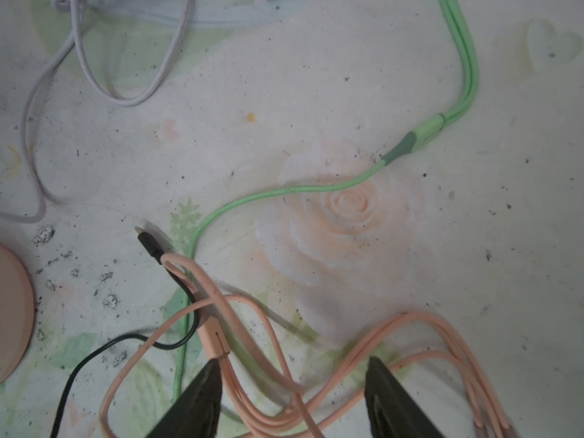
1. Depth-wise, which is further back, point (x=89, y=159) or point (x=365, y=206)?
Point (x=89, y=159).
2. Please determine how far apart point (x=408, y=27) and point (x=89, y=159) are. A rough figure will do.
24 centimeters.
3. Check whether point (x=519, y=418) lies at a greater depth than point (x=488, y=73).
No.
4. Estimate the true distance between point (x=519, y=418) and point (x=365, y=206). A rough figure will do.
14 centimeters.
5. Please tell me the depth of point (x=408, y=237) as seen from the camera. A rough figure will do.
15 centimeters.
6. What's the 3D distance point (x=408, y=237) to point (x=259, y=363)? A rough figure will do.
12 centimeters.
